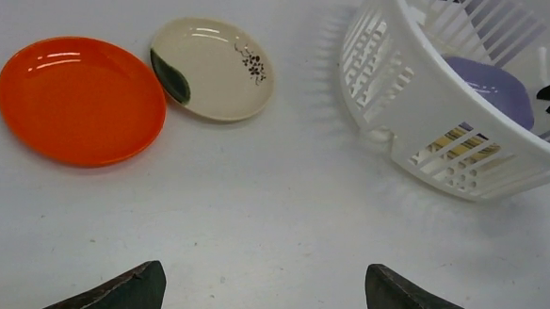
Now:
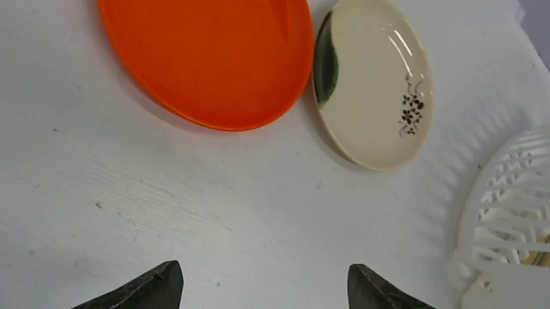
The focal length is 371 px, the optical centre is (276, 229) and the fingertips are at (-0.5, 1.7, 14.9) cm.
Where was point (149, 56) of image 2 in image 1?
[63, 144]
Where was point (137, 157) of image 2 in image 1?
[97, 202]
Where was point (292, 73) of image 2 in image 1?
[151, 98]
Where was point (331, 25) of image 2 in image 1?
[159, 56]
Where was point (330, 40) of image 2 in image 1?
[164, 64]
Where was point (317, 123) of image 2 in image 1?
[192, 115]
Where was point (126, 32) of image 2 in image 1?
[41, 140]
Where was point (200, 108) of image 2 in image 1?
[112, 153]
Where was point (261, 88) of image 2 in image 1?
[139, 119]
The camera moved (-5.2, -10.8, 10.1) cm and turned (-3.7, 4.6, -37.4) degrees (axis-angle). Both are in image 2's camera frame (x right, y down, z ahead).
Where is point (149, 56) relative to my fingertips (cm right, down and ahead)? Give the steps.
Same point in image 1: (63, 144)
Lens distortion: small
With the camera's turn undone = (63, 144) rotated by (3.7, -4.6, 37.4) degrees = (129, -15)
Parallax in y = -15 − 56 = -71 px
Pixels from centre = -15 − 229 = -244 px
Depth = (focal length × move down − pixels from centre × move ahead) / parallax = (371 × (-10.8) − (-244) × 10.1) / (-71) = (-4006.8 − (-2464.4)) / (-71) = -1542.4 / (-71) = 21.7 cm
Right of the camera ≈ -7.6 cm
Down from the camera ≈ -10.3 cm
From the fingertips = (right, down, depth) − fingertips = (-7.6, -10.3, 21.7) − (-0.5, 1.7, 14.9) = (-7.1, -12.0, 6.8) cm
Would closing now pinch that exact spot? no
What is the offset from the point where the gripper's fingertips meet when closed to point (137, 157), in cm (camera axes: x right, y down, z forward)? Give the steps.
Same point in image 1: (97, 202)
Lens distortion: small
With the camera's turn undone = (97, 202) rotated by (3.7, -4.6, 37.4) degrees = (122, 59)
Parallax in y = 59 − 157 = -98 px
Pixels from centre = 59 − 229 = -170 px
Depth = (focal length × move down − pixels from centre × move ahead) / parallax = (371 × (-10.8) − (-170) × 10.1) / (-98) = (-4006.8 − (-1717)) / (-98) = -2289.8 / (-98) = 23.4 cm
Right of the camera = (x − centre x) × depth / focal length = (137 − 276) × 23.4 / 371 = -8.8 cm
Down from the camera = (y − centre y) × depth / focal length = (157 − 229) × 23.4 / 371 = -4.5 cm
From the fingertips = (right, down, depth) − fingertips = (-8.8, -4.5, 23.4) − (-0.5, 1.7, 14.9) = (-8.3, -6.2, 8.5) cm
Would closing now pinch that exact spot? no
